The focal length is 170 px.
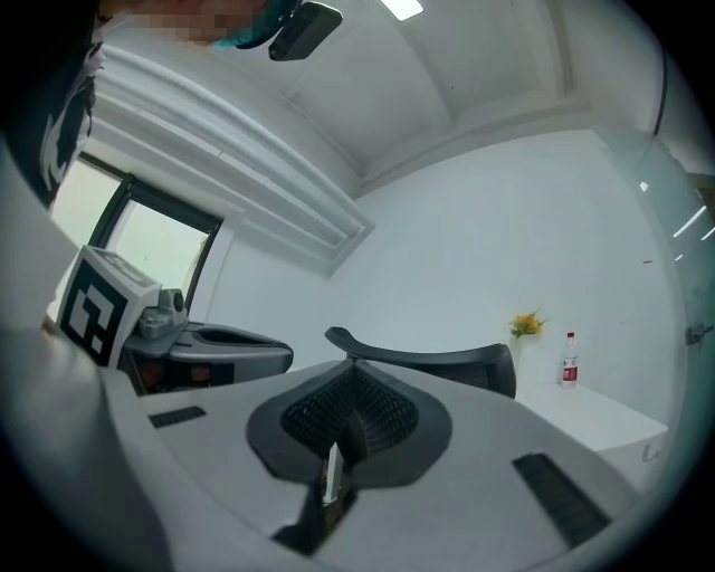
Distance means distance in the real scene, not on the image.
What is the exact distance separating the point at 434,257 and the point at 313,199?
101.6cm

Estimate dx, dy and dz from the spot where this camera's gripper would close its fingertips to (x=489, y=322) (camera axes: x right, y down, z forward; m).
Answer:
(0.664, 0.155, 0.591)

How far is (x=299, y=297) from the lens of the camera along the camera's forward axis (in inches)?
56.76

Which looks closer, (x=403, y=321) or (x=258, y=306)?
(x=403, y=321)

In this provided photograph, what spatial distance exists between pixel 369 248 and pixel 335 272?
0.42m

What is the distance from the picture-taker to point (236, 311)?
1.05 m

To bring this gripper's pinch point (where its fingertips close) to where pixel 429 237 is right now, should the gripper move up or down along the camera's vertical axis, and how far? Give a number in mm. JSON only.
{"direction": "up", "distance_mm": 348}

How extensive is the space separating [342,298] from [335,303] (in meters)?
0.09

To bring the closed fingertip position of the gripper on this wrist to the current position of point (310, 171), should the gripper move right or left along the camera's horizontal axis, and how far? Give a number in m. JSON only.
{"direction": "left", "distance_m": 0.307}

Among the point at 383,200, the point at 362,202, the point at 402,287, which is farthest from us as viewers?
the point at 362,202

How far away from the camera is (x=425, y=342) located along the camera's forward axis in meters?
0.89

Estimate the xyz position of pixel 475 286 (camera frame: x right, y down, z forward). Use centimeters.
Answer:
(64.1, 3.5, 80.6)

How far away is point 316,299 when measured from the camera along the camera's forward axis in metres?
1.55

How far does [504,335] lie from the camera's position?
629mm

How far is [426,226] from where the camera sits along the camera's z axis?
1.14 metres

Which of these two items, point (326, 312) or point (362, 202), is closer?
point (326, 312)

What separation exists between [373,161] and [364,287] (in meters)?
1.88

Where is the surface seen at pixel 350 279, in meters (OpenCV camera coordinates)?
(-0.056, -0.002, 1.478)

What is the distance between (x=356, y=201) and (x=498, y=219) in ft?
4.79

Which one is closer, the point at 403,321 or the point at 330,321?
the point at 403,321

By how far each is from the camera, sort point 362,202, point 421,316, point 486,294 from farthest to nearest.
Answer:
point 362,202, point 421,316, point 486,294

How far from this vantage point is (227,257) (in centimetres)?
104.7

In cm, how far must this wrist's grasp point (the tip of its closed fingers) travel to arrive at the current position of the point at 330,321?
142.7

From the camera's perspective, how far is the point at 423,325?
930 millimetres

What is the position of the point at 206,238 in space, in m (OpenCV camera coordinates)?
(-1.249, -0.345, 1.115)

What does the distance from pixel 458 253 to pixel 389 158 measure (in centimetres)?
171.2

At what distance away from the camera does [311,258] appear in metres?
1.60
